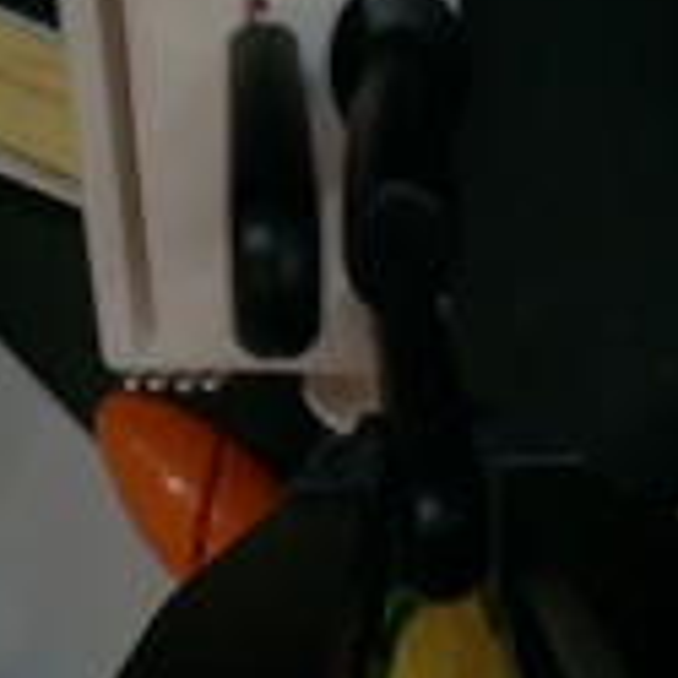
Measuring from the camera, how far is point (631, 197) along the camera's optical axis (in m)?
0.28

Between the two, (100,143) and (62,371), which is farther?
(62,371)

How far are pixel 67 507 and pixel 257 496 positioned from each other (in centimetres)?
7.0

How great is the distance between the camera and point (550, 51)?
0.28 metres

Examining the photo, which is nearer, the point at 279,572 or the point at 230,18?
the point at 279,572

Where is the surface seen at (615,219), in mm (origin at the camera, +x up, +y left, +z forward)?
(30, -91, 277)

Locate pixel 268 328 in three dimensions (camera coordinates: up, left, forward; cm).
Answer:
(0.1, 1.0, 12.2)

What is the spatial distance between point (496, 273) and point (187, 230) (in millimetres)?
132

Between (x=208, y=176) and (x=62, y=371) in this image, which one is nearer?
(x=208, y=176)

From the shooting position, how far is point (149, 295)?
0.18 meters

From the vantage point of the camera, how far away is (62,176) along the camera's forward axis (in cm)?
26.8

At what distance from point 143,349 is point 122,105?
0.128 ft

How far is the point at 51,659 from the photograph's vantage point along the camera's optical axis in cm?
28.5

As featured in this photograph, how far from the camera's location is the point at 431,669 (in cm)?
21.9

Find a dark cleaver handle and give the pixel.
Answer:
[393,132]

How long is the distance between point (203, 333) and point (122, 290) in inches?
0.71

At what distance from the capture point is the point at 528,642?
4.62 inches

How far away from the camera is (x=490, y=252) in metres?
0.28
